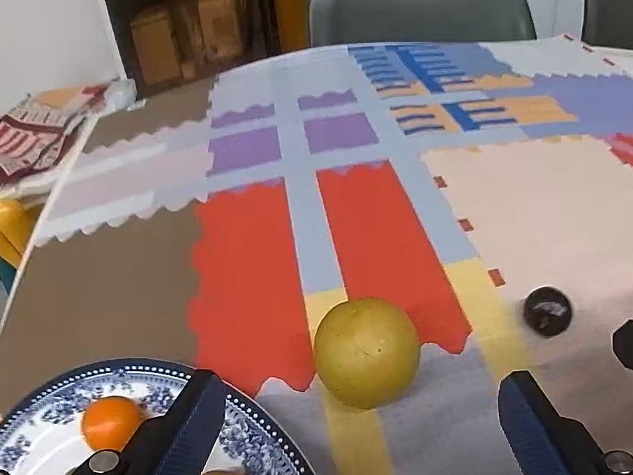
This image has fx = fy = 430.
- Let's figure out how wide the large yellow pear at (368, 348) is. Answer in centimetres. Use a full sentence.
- The span of the large yellow pear at (368, 348) from edge to edge is 4.5 cm.
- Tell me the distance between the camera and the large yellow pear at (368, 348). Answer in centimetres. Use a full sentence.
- The distance between the lens and the large yellow pear at (368, 348) is 17.4 cm.
